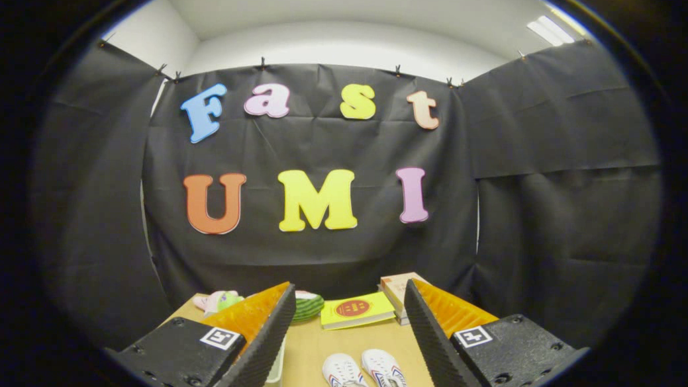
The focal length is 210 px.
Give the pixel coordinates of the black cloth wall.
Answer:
[316,250]

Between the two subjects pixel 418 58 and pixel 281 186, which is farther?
pixel 418 58

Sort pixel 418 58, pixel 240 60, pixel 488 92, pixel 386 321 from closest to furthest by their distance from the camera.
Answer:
1. pixel 386 321
2. pixel 488 92
3. pixel 240 60
4. pixel 418 58

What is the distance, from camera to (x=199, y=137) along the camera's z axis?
89.1 centimetres

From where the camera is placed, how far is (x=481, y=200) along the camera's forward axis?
3.232 ft

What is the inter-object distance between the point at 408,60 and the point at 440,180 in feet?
3.068

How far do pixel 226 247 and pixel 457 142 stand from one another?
1.350m

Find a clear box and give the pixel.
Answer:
(275, 372)

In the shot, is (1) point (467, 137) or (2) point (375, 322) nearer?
(2) point (375, 322)

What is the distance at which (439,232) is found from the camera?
103.2 cm

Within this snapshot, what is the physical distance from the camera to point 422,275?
3.336 feet

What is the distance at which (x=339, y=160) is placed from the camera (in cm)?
100.3

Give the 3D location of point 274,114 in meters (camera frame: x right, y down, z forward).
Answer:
(-0.351, -0.460, 0.967)

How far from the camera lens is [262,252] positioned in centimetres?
89.6

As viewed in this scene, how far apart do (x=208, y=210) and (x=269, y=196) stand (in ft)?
1.069

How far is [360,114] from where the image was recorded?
1.024m

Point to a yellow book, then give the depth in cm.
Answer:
[357,310], 68.9 cm

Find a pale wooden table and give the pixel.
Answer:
(306, 372)

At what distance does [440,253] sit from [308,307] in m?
0.748

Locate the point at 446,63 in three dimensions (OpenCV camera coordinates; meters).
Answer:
(0.730, -1.092, 1.117)

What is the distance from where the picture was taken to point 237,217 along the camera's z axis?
895mm
